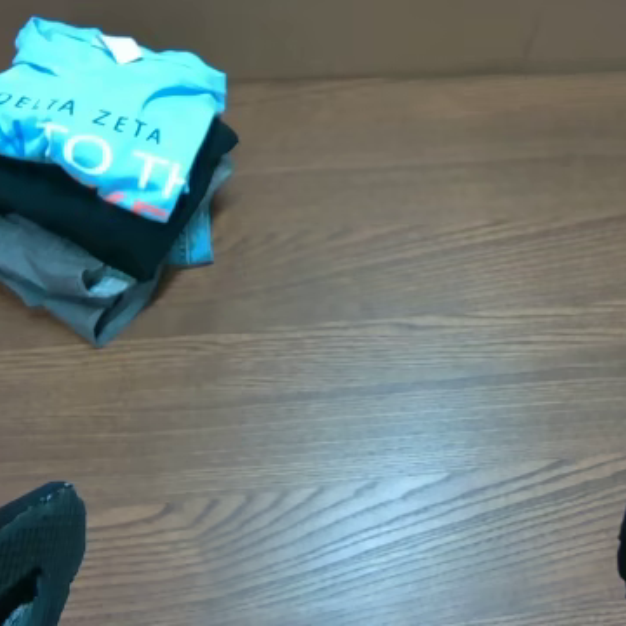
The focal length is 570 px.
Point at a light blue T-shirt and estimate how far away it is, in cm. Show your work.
Position in the image: (99, 115)
Endpoints: (10, 68), (197, 147)
Size in pixels = sqrt((197 - 10)^2 + (147 - 68)^2) = 203 px
Physical size: about 18.5 cm
Depth = focal length * physical size / size in pixels = 570 * 18.5 / 203 = 51.9 cm
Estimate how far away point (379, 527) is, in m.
0.490
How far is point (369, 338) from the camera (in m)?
0.579
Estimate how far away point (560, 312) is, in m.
0.610
